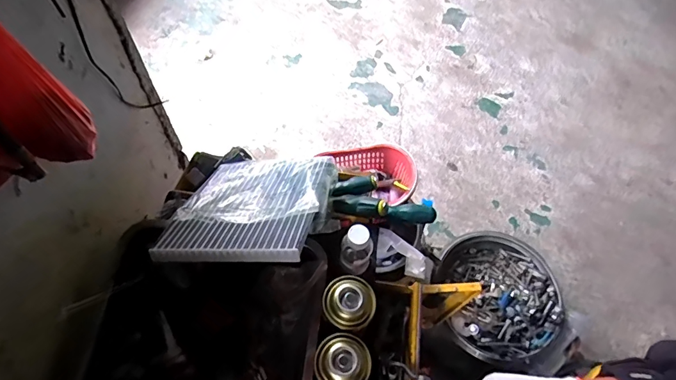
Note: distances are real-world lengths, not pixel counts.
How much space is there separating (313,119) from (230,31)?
64.8cm

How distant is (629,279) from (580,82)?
83.9 centimetres

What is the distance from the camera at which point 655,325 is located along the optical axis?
135.7 cm

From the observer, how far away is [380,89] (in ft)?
5.938

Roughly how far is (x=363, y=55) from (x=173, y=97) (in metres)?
0.824

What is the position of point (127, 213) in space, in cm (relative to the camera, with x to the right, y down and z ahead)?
(-35.5, 4.1, 73.6)

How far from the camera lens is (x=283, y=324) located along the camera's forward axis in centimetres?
58.6

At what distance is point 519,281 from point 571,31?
4.416 ft

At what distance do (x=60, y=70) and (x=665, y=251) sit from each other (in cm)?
169.3

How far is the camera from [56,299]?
0.534 meters

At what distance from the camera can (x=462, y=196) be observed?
1536 mm

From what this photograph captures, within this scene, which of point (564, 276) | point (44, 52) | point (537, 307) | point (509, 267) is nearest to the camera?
point (44, 52)

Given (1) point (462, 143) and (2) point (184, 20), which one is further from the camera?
(2) point (184, 20)

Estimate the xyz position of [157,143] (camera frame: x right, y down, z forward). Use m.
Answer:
(-0.354, -0.091, 0.853)

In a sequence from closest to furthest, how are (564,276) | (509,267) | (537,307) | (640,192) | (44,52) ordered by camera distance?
(44,52) → (537,307) → (509,267) → (564,276) → (640,192)

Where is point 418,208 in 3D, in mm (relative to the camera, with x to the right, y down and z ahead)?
(126, 29, 680)

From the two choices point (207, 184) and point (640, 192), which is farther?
point (640, 192)

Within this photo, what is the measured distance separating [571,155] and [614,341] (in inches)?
26.06

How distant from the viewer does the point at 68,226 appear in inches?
22.48

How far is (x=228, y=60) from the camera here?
6.124 feet

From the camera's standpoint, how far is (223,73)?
1.827 m

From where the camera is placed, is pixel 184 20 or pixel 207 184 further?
pixel 184 20

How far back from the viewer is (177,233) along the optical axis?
561mm
